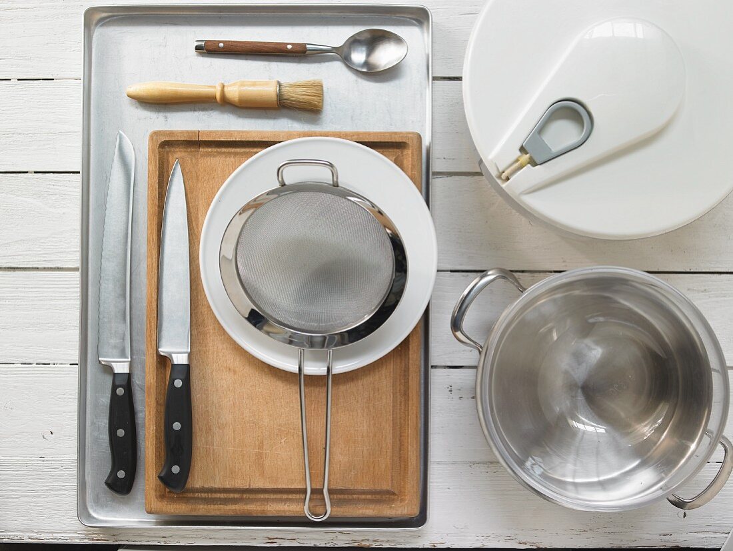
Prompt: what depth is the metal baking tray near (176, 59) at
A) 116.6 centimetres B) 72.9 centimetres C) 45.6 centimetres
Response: B

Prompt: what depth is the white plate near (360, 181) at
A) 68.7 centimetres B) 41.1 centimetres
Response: A

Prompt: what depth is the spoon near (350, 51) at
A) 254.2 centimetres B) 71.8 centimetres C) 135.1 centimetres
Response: B

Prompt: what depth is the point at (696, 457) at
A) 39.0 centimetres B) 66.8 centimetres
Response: B

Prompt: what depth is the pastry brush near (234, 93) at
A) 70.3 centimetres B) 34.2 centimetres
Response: A

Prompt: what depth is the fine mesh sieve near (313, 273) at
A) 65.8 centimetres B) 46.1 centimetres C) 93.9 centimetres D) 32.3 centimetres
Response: A

